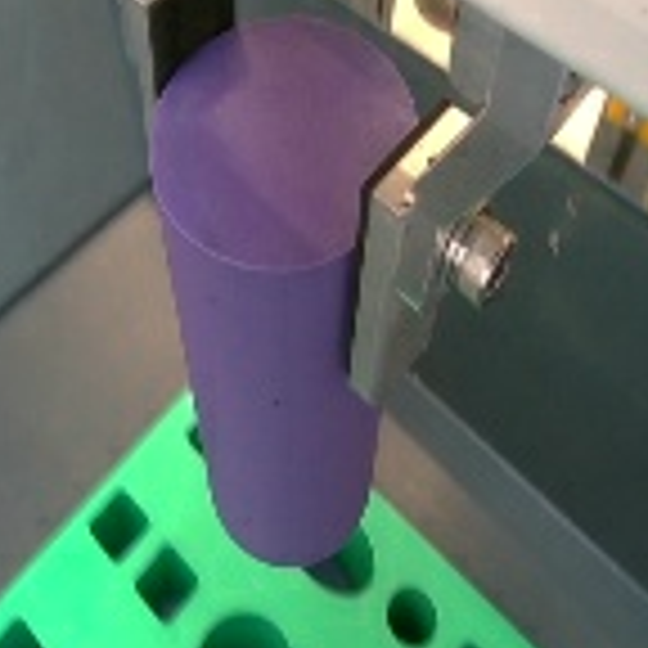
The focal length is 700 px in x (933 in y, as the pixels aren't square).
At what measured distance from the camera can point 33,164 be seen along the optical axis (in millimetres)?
536

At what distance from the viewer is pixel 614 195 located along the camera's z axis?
1.206 ft

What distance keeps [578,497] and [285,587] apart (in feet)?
0.650

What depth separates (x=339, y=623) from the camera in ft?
1.201

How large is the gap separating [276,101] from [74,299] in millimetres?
431

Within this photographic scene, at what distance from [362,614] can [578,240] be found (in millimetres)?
186

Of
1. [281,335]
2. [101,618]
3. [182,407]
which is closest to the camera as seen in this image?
[281,335]

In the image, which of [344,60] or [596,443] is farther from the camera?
[596,443]

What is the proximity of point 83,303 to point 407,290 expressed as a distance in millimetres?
452

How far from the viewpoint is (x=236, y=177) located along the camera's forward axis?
0.126m

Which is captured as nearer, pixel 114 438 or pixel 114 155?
pixel 114 438

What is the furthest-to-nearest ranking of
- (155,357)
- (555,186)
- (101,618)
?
(155,357), (555,186), (101,618)

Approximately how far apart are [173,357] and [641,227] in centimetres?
30.5

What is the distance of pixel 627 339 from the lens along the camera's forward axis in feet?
1.284

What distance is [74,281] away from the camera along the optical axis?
1.755 feet

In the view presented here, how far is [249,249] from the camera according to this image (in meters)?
0.119

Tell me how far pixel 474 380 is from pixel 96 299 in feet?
0.921

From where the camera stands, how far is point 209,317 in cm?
13.1

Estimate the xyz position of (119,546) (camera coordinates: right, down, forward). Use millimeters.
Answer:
(-125, 102, 412)

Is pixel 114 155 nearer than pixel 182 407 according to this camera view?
No

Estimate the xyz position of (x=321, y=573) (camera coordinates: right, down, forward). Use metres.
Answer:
(-0.002, 0.117, 0.432)

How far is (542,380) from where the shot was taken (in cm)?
43.9

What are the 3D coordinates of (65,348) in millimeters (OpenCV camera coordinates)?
(-191, 13, 502)
